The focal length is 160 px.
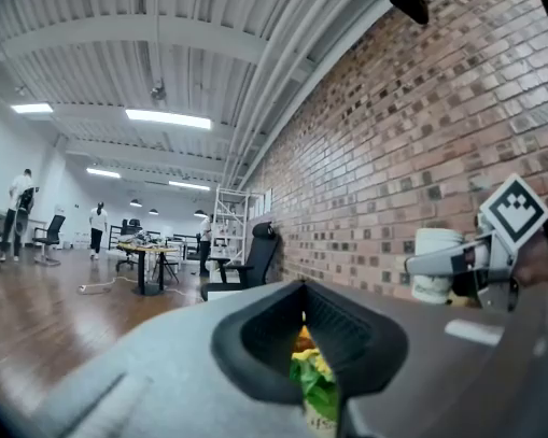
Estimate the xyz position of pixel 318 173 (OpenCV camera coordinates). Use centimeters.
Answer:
(29.1, -30.1, 102.1)

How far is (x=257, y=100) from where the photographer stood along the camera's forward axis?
1.949m

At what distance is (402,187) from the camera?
0.481 meters

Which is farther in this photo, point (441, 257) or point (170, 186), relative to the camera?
point (170, 186)

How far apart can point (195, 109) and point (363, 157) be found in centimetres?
265.0

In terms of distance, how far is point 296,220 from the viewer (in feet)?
4.139

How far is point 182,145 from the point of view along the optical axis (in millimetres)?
3269

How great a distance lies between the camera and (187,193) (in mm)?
4680

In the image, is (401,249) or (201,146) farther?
(201,146)

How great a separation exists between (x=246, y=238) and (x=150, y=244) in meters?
1.566

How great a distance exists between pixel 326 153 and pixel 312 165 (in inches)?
6.46

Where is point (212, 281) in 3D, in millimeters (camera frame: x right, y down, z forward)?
(-1088, 1104, 2777)

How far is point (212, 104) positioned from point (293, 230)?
2235mm

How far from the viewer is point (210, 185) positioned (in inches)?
188.68

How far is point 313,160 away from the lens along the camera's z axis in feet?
3.538

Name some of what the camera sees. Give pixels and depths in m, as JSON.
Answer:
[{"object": "cups", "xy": [438, 243], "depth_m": 0.146}]

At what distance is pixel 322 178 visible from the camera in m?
0.974
